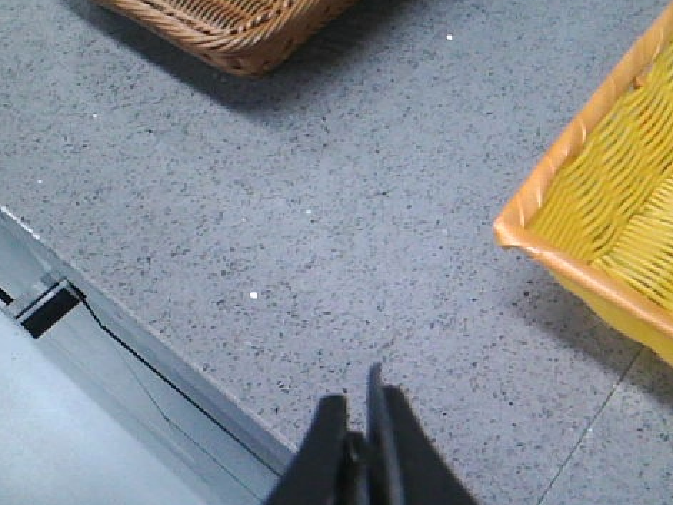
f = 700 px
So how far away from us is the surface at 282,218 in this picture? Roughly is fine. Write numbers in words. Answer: forty-one centimetres
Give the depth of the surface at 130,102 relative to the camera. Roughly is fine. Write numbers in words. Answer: forty-eight centimetres
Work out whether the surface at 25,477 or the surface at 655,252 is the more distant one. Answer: the surface at 25,477
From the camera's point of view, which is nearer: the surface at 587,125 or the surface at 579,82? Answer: the surface at 587,125
